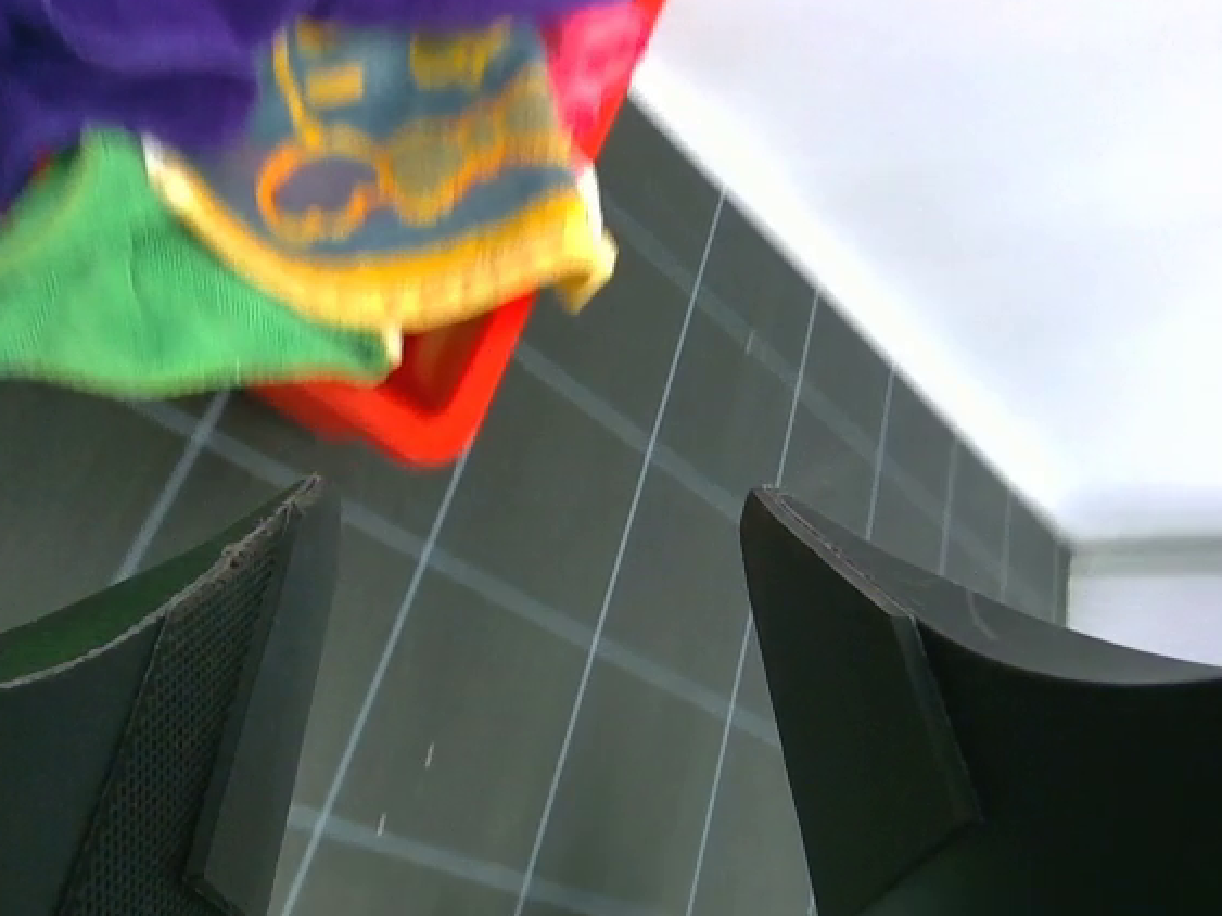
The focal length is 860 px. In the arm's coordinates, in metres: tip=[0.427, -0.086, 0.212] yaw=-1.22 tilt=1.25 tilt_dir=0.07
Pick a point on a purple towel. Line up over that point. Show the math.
Purple towel: at (40, 9)
Where the gripper would land: (175, 577)
Error right in the picture ≈ -0.078 m
Error up in the picture ≈ 0.122 m
Picture right, in the arm's axes = (cos(yaw), sin(yaw)) = (cos(-1.22), sin(-1.22)) = (0.344, -0.939)
Picture up, in the arm's axes = (-sin(yaw), cos(yaw)) = (0.939, 0.344)
Move = error right * picture right + error up * picture up = -0.078 * (0.344, -0.939) + 0.122 * (0.939, 0.344) = (0.088, 0.115) m
Target = tip + move = (0.427, -0.086) + (0.088, 0.115) = (0.515, 0.029) m
Distance to move = sqrt(0.088^2 + 0.115^2) = 0.145 m
Lined up before the move (within 0.02 m)? 0.145 >= 0.02, so no
